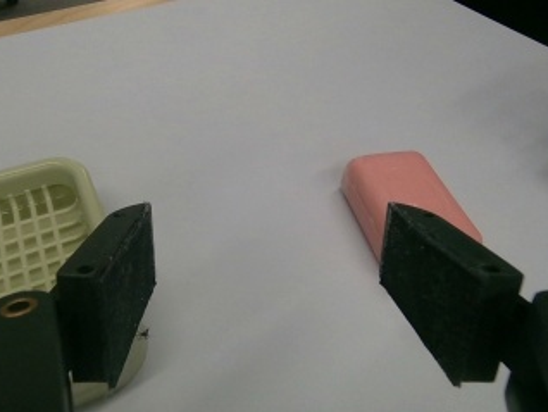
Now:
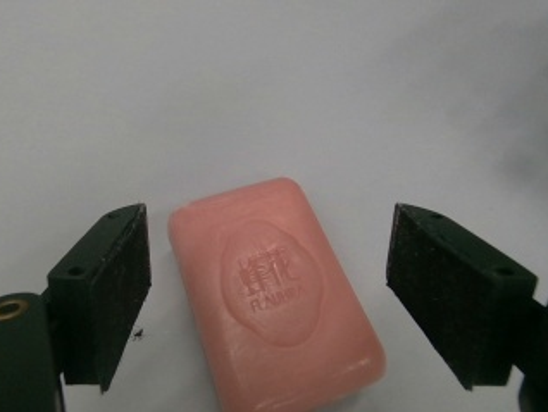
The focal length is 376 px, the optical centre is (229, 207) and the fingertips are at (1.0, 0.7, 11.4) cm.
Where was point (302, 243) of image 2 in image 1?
[430, 184]
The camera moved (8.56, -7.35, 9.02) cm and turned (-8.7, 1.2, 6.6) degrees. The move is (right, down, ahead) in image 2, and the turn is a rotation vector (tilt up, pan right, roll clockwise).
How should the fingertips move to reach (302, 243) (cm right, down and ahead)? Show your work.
Same point in image 1: (430, 184)
Lens distortion: small
With the camera's turn undone = (430, 184) rotated by (8.7, -1.2, -6.6) degrees = (418, 103)
Parallax in y = 103 - 243 = -140 px
Pixels from centre = 103 - 207 = -104 px
Depth = (focal length × move down - pixels from centre × move ahead) / parallax = (376 × (-7.35) - (-104) × 9.02) / (-140) = (-2763.6 - (-938.08)) / (-140) = -1825.52 / (-140) = 13.0 cm
Right of the camera = (x - centre x) × depth / focal length = (302 - 229) × 13.0 / 376 = 2.5 cm
Down from the camera = (y - centre y) × depth / focal length = (243 - 207) × 13.0 / 376 = 1.2 cm
Offset = (right, down, depth) - fingertips = (2.5, 1.2, 13.0) - (1.0, 0.7, 11.4) = (1.5, 0.5, 1.6) cm
Between the fingers? maybe
